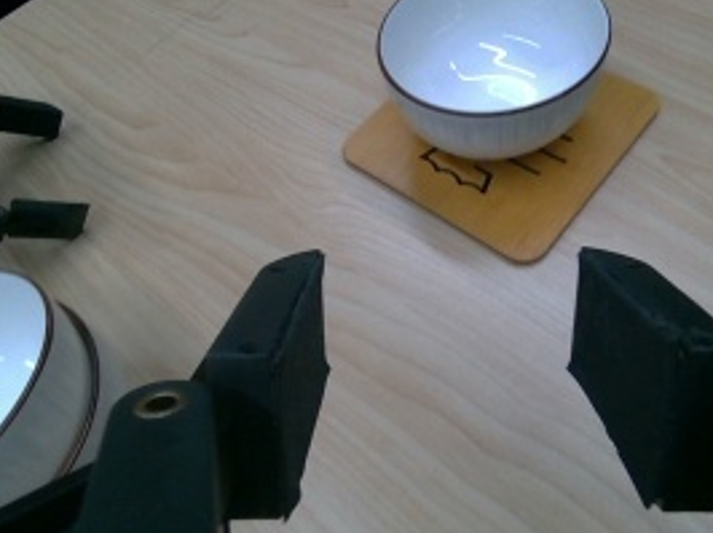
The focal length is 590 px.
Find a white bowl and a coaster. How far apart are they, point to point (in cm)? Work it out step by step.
White bowl: at (494, 38), depth ≈ 31.3 cm
Coaster: at (513, 199), depth ≈ 31.5 cm
Offset in the image plane ≈ 8.7 cm
Depth offset = 31.5 - 31.3 = 0.2 cm
Total distance = √(offset in the image plane² + depth offset²) = √(8.7² + 0.2²) = 8.7 cm
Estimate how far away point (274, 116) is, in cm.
38.1
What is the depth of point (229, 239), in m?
0.336
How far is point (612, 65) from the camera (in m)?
0.359
